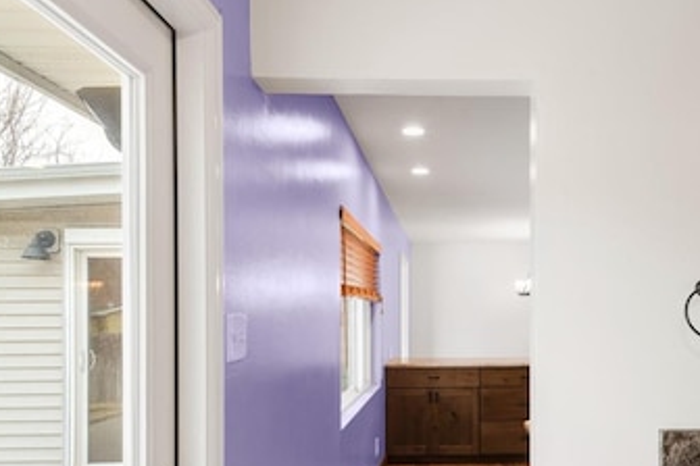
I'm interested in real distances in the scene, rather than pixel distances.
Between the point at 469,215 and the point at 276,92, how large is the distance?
3.95m

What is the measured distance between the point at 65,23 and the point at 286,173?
1034 mm

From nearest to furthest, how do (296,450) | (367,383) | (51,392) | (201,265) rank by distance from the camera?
1. (51,392)
2. (201,265)
3. (296,450)
4. (367,383)

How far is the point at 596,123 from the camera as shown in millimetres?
1608

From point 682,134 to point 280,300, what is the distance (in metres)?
1.33

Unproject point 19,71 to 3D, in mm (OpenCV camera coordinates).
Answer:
(-487, -237, 1081)

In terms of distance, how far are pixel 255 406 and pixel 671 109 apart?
4.69 feet

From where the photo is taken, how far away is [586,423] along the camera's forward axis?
59.6 inches

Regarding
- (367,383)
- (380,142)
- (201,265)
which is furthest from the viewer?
(367,383)

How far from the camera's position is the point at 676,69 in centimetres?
158

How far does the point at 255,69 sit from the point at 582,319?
3.71 feet

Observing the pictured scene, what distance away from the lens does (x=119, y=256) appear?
1.27 meters

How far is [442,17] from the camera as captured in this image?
1720 mm

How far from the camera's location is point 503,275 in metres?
7.05

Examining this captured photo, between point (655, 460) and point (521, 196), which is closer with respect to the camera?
point (655, 460)

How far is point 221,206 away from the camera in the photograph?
151 centimetres

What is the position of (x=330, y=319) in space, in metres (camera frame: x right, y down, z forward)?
(-0.08, 0.42, 2.93)

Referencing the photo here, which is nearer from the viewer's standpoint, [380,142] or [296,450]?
[296,450]

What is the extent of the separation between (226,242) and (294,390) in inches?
32.4

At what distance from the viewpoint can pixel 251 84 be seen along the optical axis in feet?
5.88

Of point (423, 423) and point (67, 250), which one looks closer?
point (67, 250)

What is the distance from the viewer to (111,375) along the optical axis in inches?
47.9

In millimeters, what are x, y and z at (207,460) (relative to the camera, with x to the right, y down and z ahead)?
(-308, 512, 1374)
